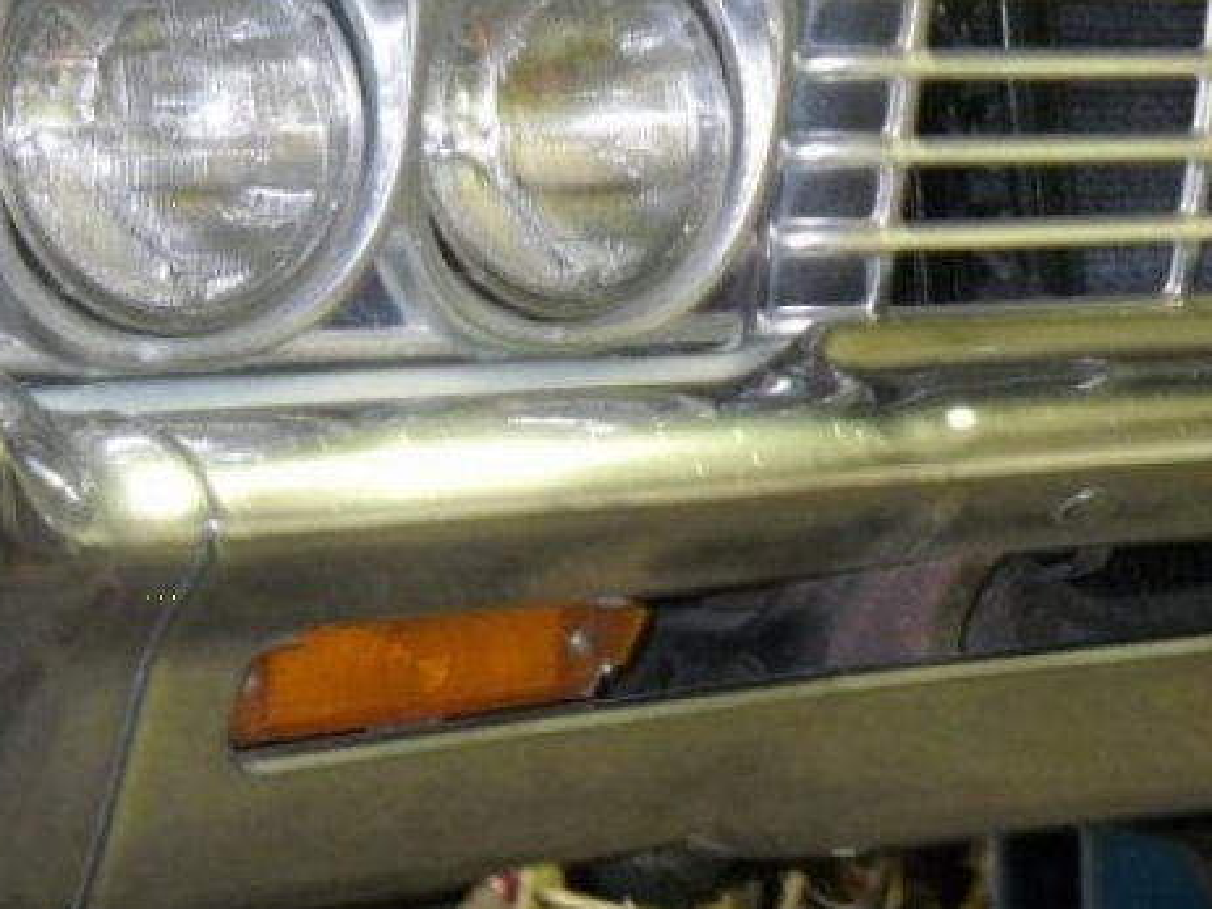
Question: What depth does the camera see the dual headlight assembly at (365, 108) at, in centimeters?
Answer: 141.3cm

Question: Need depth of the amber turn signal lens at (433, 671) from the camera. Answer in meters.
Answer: 1.414m

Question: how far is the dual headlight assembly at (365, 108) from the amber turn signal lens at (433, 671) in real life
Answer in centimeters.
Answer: 23.9cm

